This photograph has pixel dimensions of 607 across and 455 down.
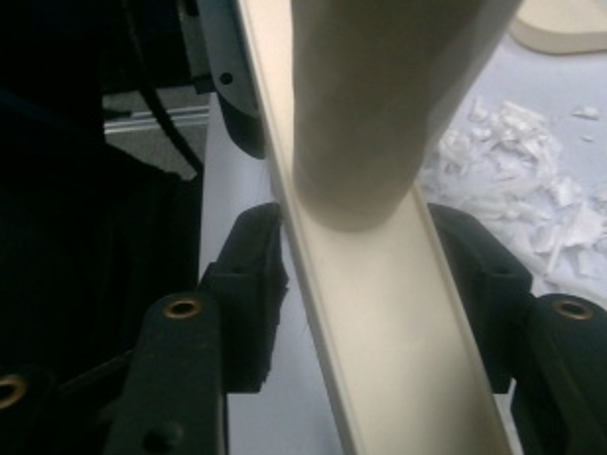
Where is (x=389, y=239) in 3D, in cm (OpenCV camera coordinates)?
(1.8, 0.2, 9.0)

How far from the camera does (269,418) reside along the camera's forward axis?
0.578ft

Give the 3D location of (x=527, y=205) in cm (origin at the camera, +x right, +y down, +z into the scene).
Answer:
(12.5, -1.2, 23.4)

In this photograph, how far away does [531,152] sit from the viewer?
0.260 m

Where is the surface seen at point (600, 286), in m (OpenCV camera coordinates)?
(0.144, 0.029, 0.202)

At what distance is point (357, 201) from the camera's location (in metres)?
0.087

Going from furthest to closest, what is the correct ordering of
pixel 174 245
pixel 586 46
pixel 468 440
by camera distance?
pixel 586 46 > pixel 174 245 > pixel 468 440

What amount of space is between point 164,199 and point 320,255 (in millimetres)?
226

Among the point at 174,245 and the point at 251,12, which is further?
the point at 174,245

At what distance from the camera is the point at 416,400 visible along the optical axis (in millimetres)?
76

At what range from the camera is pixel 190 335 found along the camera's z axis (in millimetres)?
62

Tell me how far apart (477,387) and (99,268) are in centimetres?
23.5

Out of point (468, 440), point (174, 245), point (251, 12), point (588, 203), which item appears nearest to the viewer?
point (468, 440)

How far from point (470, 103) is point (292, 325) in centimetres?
20.4

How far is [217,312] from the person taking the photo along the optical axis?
2.63 inches

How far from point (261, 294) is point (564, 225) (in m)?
0.211

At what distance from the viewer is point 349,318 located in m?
0.083

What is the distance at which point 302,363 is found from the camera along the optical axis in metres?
0.189

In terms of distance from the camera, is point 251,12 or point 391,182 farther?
point 251,12

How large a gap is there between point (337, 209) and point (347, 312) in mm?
21

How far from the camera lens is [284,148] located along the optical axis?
0.328 ft

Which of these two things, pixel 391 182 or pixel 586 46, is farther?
pixel 586 46

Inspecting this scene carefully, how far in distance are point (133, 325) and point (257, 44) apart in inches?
7.04
